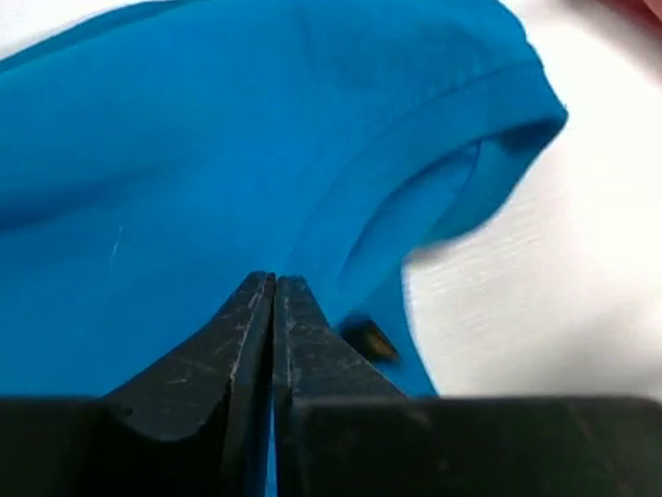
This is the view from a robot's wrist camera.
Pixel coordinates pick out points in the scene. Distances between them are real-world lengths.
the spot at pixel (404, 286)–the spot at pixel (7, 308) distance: 11.4cm
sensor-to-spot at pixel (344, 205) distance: 19.5cm
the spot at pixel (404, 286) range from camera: 21.1cm
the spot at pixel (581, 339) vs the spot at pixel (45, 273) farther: the spot at pixel (581, 339)
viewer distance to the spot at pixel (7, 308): 16.4cm
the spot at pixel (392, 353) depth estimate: 20.7cm
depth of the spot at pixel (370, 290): 19.9cm
